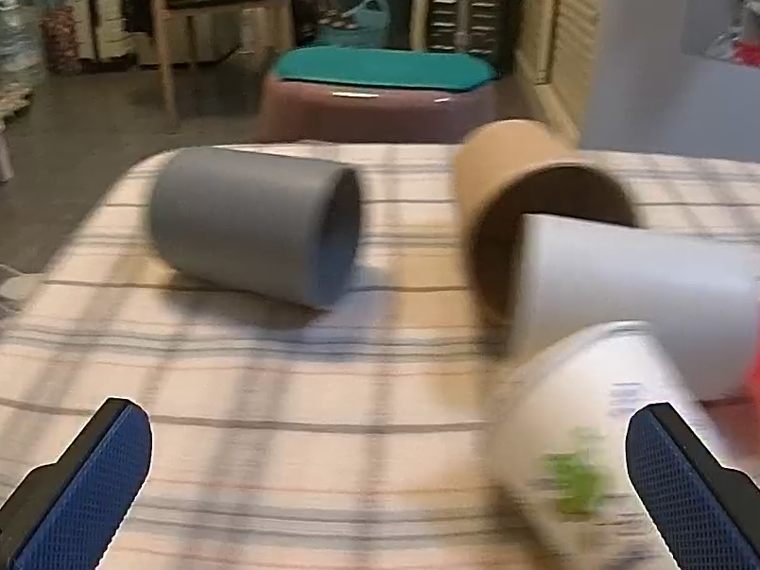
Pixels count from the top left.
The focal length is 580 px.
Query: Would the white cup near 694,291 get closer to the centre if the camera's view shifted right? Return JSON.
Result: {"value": "yes"}
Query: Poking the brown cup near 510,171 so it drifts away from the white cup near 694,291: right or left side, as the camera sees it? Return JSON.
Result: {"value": "right"}
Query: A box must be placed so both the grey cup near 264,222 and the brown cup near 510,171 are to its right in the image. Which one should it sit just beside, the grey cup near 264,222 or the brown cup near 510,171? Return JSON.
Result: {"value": "the grey cup"}
